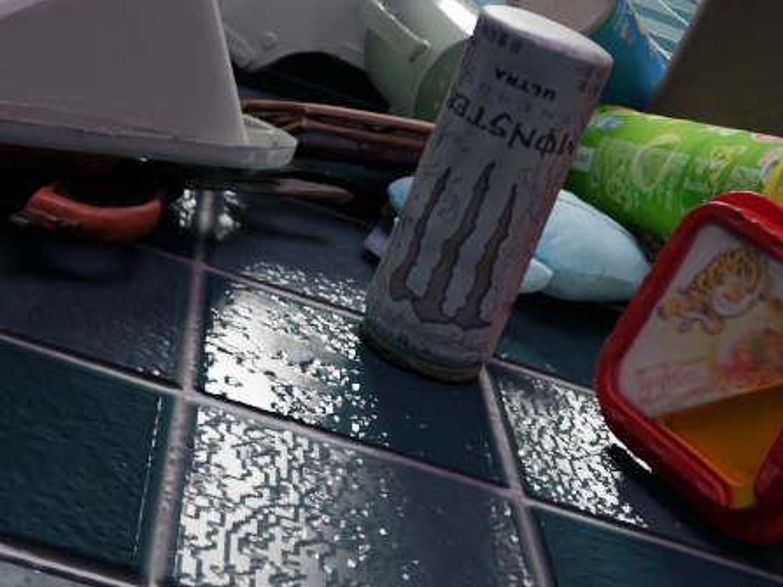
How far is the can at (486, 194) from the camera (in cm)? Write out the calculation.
Endpoints: (553, 21), (413, 369)
Real size ≈ 15.3 cm
Apparent size = sqrt((553 - 413)^2 + (369 - 21)^2) = 375 px
Focal length ≈ 1610 px
Depth = focal length * real size / apparent size = 1610 * 15.3 / 375 = 65.7 cm
